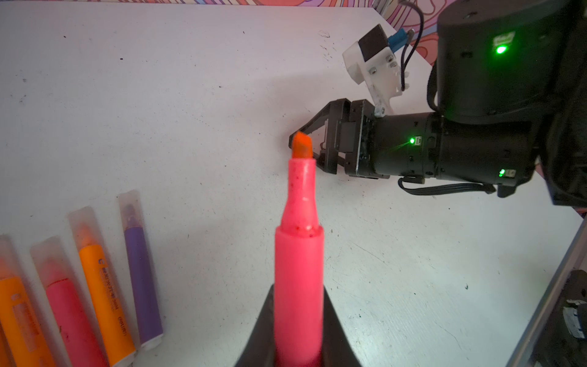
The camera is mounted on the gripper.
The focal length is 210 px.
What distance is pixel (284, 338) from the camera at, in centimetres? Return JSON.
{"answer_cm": 5.6}

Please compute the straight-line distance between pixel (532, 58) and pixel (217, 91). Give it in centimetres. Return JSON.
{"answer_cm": 32.9}

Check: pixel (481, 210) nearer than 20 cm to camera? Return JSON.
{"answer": false}

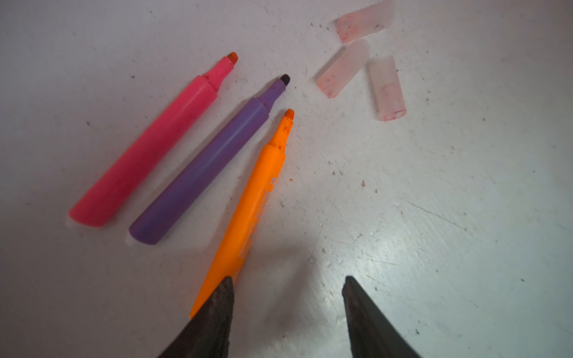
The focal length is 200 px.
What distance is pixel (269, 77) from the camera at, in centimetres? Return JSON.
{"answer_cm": 13.1}

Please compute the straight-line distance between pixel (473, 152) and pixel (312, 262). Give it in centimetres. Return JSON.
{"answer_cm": 13.2}

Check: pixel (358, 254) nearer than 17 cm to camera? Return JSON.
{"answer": true}

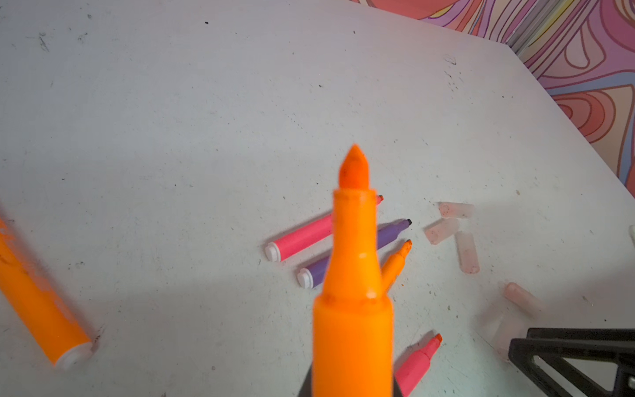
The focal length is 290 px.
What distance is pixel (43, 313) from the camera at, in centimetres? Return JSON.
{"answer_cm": 16.2}

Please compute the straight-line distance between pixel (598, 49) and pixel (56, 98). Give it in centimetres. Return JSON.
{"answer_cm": 86.5}

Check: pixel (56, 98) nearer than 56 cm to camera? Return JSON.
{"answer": true}

